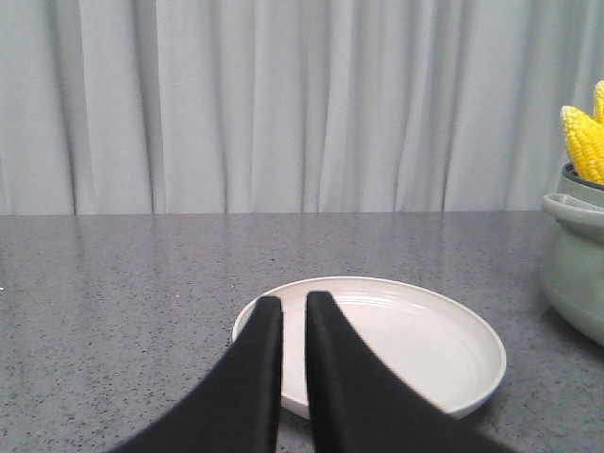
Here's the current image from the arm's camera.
<question>Relative to the gripper, is the cream plate on the left? Reply YES or NO.</question>
<answer>NO</answer>
<question>How far ahead along the tool axis is the cream plate from the TCP?</question>
<answer>20.6 cm</answer>
<question>What distance is the grey-green pot from the robot's fingertips?</question>
<answer>34.6 cm</answer>
<question>How much should the hand move up or down, in its own frame, to line up with the cream plate?</question>
<answer>16.9 cm down</answer>
